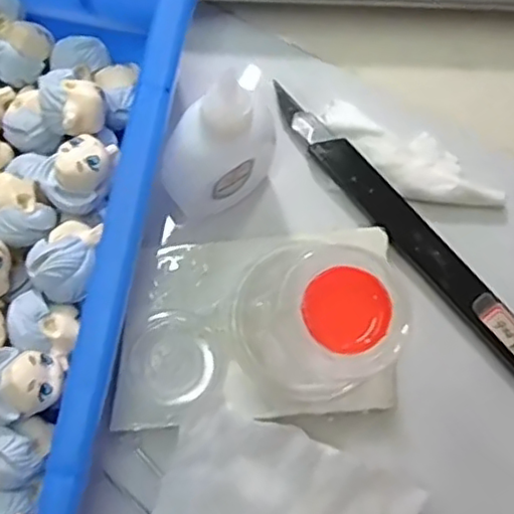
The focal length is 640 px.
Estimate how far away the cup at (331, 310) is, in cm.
21.9
